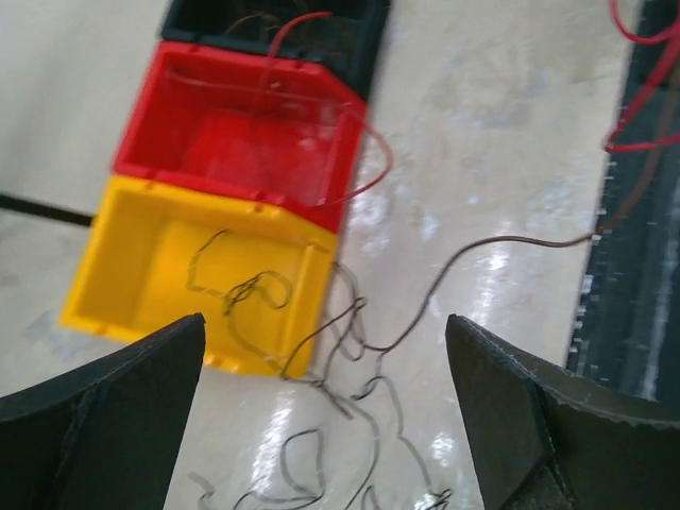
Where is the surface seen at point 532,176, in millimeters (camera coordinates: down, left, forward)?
(-75, -172, 381)

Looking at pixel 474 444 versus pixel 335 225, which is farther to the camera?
pixel 335 225

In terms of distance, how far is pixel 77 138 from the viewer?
0.41m

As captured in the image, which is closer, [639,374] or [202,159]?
[639,374]

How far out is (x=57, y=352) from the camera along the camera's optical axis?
0.37m

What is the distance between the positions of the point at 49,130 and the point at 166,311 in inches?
9.12

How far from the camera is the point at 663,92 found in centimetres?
38.7

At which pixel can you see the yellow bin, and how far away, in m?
[149, 255], 0.374 m

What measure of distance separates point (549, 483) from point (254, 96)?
14.42 inches

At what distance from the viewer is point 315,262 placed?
334 mm

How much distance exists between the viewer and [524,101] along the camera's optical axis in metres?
0.40

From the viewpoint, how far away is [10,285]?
385 millimetres

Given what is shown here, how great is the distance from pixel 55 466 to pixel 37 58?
518 millimetres

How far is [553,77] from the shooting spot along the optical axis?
0.40 metres

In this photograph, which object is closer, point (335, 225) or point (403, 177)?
point (335, 225)

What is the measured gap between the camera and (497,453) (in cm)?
10.2

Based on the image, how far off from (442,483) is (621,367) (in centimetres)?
17.6

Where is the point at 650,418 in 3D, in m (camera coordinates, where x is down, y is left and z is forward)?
(0.025, -0.047, 0.063)
